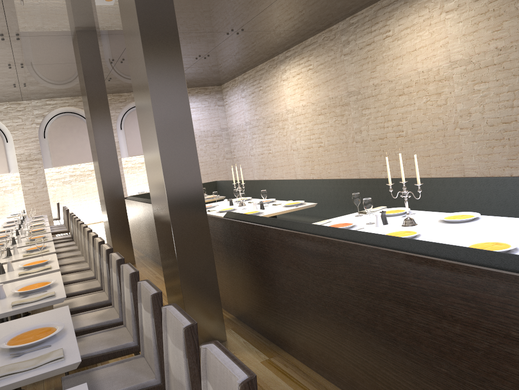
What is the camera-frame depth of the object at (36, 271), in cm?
417.9
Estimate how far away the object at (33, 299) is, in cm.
316.2
